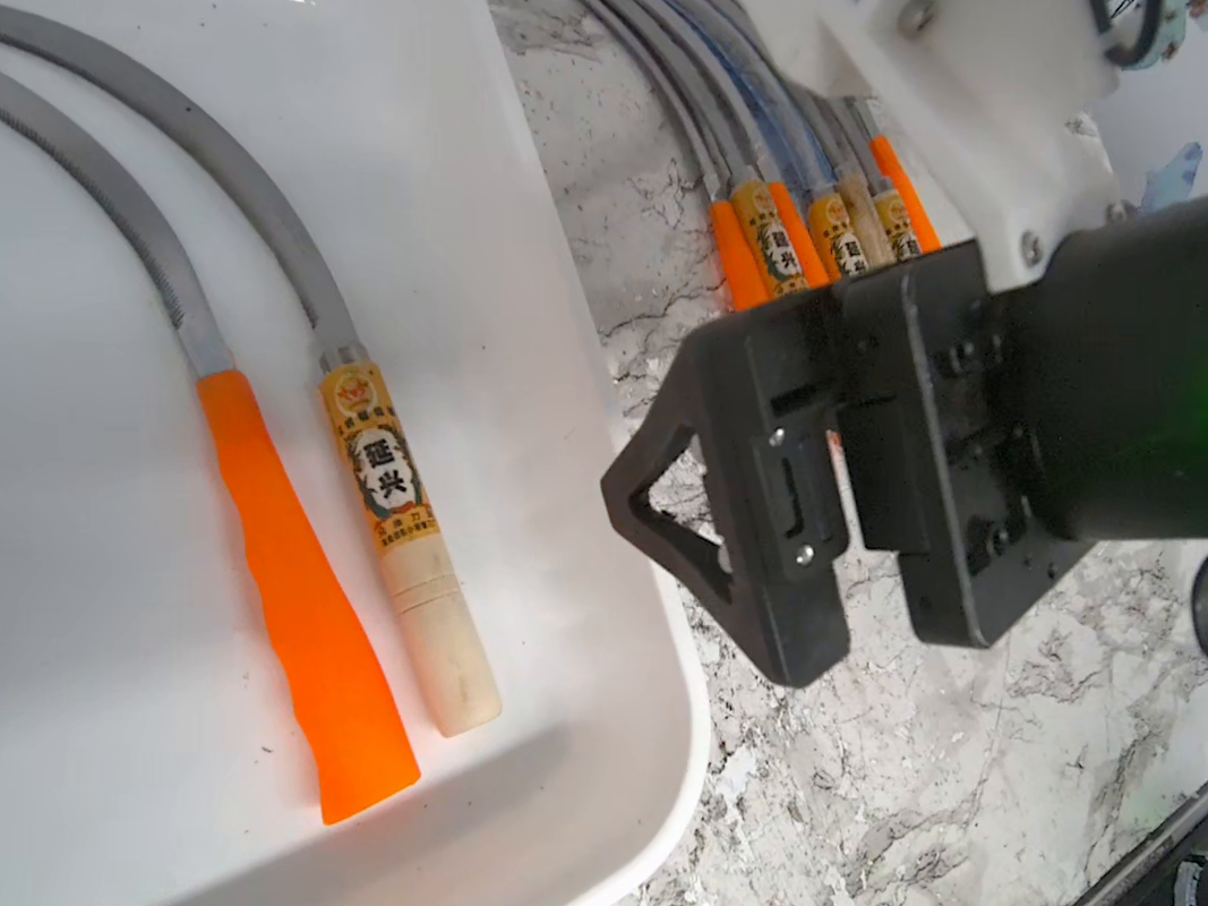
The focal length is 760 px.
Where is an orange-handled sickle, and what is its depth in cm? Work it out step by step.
Position in the image: (302, 599)
Opposite edges: (246, 378), (373, 805)
Size in pixels = sqrt((373 - 246)^2 + (805 - 378)^2) = 445 px
Physical size: about 14.3 cm
Depth = focal length * physical size / size in pixels = 760 * 14.3 / 445 = 24.4 cm
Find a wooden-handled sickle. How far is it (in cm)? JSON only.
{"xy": [407, 541], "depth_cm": 26.6}
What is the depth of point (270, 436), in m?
0.264
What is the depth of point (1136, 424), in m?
0.122
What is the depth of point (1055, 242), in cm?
13.7
